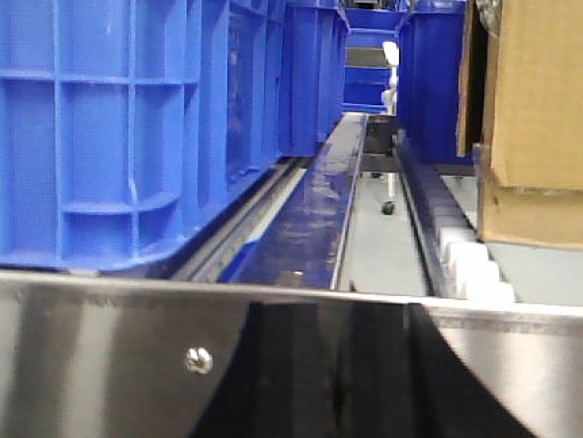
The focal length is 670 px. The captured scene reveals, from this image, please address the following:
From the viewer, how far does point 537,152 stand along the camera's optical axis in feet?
1.206

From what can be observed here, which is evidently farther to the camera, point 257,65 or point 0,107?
point 257,65

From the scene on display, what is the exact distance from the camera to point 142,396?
0.792ft

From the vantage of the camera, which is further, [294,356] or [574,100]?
[574,100]

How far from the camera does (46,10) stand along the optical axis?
0.278m

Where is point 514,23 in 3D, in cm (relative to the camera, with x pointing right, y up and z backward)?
(12.3, 10.8, -35.7)

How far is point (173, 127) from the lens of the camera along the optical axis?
0.320 meters

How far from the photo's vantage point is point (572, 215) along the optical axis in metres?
0.379

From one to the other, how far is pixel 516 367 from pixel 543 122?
0.182 meters

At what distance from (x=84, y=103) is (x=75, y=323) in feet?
0.324

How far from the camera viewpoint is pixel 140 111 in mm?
296

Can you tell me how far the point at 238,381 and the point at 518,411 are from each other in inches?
6.81

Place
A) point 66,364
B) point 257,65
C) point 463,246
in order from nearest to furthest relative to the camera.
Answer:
point 66,364, point 463,246, point 257,65

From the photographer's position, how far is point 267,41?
0.573 m

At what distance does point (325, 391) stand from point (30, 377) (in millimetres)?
182

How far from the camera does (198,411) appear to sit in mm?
240

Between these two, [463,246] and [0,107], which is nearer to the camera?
[0,107]

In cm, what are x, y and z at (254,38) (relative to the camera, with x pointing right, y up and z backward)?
(-2.8, 14.0, -51.3)

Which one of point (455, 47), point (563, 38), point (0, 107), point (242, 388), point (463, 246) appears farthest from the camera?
point (455, 47)

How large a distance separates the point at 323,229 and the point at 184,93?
11.9 cm

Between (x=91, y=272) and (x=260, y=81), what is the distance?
0.294 meters

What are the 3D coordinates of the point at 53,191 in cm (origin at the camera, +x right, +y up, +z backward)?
(-10.2, 1.2, -29.7)

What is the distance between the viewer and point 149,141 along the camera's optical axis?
30.6 centimetres
